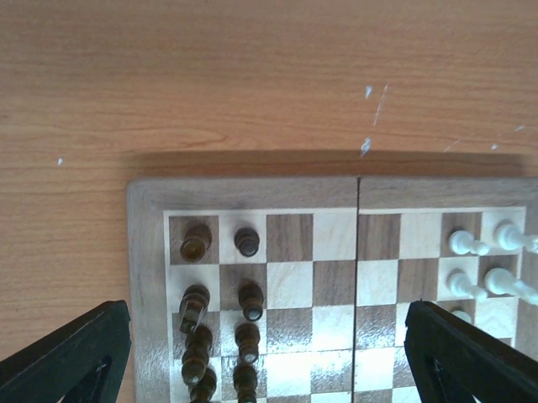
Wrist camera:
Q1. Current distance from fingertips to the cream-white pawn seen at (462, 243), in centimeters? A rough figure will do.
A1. 17

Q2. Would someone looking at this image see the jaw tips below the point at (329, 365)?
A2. no

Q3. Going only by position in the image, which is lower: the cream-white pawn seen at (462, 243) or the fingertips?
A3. the fingertips

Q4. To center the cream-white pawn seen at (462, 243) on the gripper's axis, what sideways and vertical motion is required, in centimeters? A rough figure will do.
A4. right by 13 and down by 4

